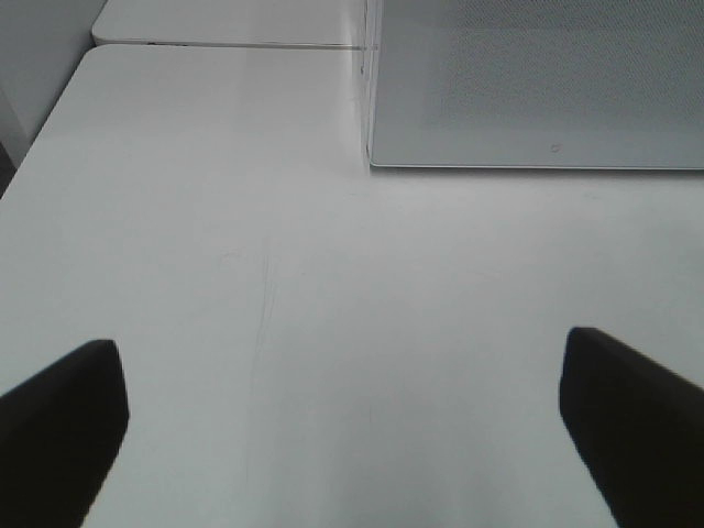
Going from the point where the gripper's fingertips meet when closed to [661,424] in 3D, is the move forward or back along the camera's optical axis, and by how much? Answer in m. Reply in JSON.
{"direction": "back", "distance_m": 0.032}

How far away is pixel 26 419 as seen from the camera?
0.283ft

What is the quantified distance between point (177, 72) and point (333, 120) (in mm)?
208

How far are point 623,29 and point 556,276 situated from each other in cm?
19.9

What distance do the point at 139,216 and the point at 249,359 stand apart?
0.185 m

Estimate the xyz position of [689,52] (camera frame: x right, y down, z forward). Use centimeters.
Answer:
(27.0, -15.0, 43.7)

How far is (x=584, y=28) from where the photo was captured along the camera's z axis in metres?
0.421

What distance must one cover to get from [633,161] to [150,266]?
1.488ft

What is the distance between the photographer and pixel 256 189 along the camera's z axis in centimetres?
52.0

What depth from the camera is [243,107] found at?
60.6cm

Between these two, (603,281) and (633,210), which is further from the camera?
(633,210)

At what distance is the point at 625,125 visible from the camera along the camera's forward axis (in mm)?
492

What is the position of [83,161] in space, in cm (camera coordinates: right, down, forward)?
(-26.4, -7.8, 54.1)

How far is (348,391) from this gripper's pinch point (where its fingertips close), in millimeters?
274

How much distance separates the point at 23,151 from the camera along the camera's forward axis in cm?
57.4

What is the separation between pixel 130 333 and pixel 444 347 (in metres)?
0.237

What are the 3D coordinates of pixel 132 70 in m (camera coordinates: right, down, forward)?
(-0.258, -0.201, 0.651)

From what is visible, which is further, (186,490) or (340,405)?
(340,405)

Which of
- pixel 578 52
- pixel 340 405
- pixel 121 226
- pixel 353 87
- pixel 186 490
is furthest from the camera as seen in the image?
pixel 353 87

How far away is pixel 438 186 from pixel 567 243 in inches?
4.99

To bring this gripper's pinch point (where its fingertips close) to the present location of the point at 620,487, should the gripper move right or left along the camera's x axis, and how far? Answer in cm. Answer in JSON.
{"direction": "right", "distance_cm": 5.0}

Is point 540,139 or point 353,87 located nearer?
point 540,139

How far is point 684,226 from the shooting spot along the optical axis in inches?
19.45

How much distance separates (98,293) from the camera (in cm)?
43.5

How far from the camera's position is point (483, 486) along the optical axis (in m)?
0.344

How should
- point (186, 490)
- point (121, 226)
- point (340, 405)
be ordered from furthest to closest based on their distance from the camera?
point (121, 226) > point (340, 405) > point (186, 490)

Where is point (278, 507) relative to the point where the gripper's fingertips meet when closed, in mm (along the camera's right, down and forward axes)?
(-43, 131, 212)
